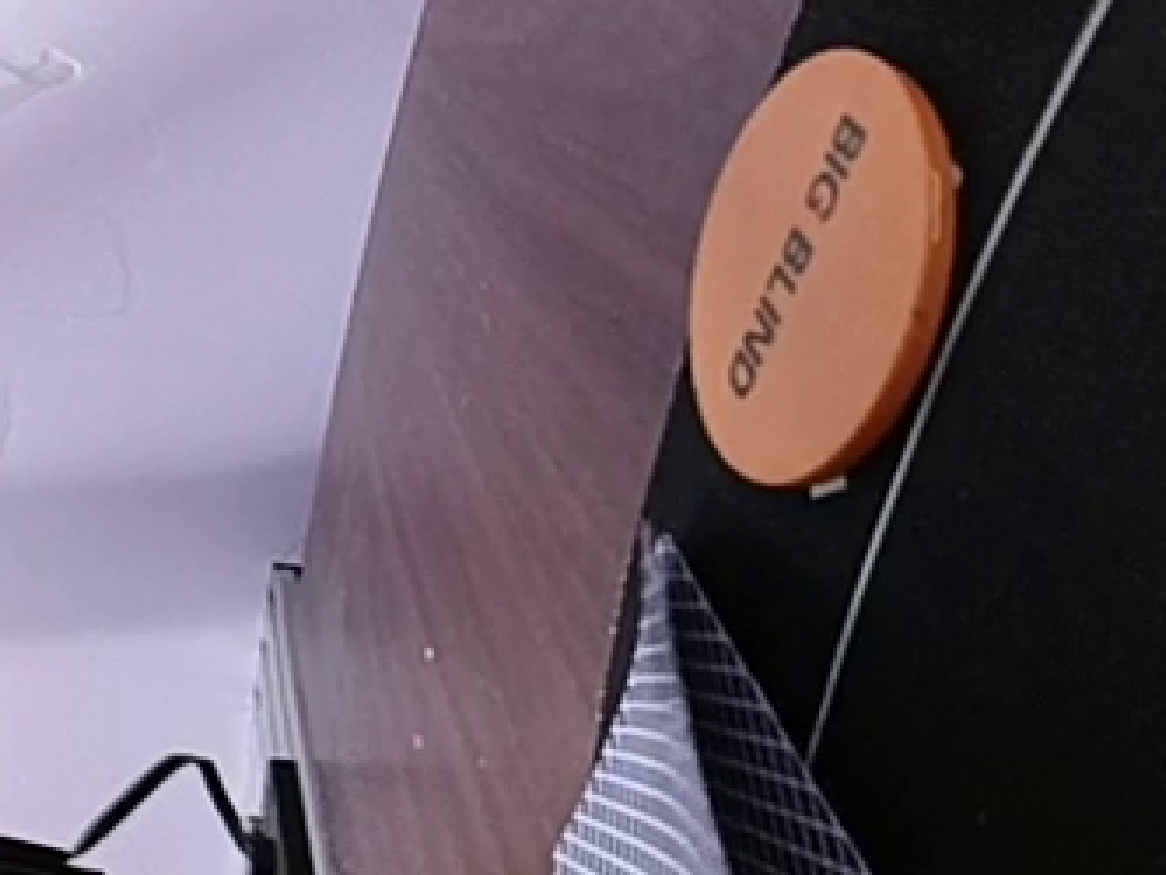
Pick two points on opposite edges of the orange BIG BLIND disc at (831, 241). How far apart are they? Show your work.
True size ~ 4.6 cm
Endpoints: (761, 480), (884, 63)
Size in pixels = sqrt((884 - 761)**2 + (480 - 63)**2) = 435 px
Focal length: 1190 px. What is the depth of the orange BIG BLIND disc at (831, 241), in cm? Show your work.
Distance = focal length * true size / size in pixels = 1190 * 4.6 / 435 = 12.6 cm
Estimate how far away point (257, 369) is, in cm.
48.3
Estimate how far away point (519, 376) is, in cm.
23.1
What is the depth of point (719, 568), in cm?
14.5
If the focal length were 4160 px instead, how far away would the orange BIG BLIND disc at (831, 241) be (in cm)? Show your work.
Distance = focal length * true size / size in pixels = 4160 * 4.6 / 435 = 44.0 cm
